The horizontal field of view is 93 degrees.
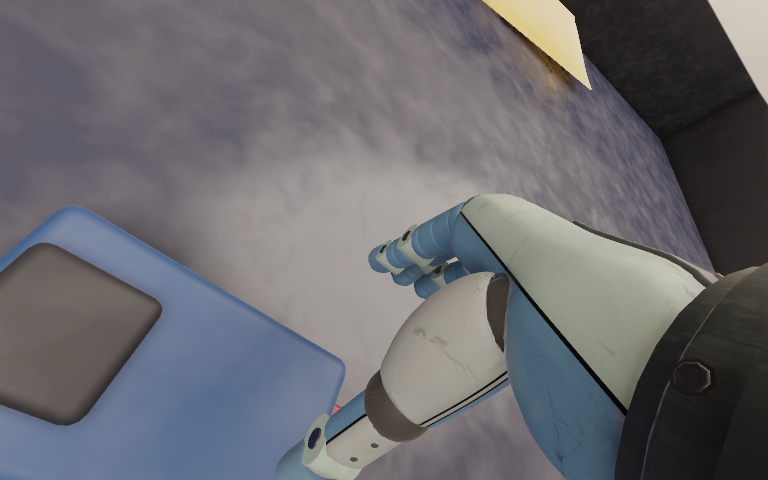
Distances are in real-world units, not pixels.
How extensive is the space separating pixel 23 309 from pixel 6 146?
0.370ft

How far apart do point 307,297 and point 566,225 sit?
0.633ft

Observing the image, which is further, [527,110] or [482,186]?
[527,110]

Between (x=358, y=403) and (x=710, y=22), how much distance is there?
1.396 m

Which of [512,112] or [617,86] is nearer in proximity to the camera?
[512,112]

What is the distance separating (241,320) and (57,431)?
69 mm

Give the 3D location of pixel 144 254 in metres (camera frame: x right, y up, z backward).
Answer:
(-0.101, -0.006, -0.153)

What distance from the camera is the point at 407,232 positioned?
15.3cm

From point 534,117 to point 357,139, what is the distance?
0.431 metres

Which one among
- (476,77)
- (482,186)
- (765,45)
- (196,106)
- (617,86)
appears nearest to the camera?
(196,106)

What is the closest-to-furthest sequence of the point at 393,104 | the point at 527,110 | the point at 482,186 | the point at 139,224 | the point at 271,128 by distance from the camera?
the point at 139,224, the point at 271,128, the point at 393,104, the point at 482,186, the point at 527,110

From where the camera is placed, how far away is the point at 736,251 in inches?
40.48

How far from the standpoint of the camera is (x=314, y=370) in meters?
0.183

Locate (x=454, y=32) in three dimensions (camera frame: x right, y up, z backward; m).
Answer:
(0.109, 0.321, -0.562)

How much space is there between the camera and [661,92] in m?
1.163

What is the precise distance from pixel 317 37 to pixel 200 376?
1.076 feet

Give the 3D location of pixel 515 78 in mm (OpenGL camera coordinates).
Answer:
(235, 289, -650)

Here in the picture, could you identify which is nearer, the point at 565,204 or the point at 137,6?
the point at 137,6

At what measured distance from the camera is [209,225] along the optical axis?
22.5 centimetres

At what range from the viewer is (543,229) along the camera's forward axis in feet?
0.264

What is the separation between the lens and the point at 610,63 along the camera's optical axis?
3.598 feet

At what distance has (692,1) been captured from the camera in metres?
0.938

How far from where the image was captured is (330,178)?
299 mm
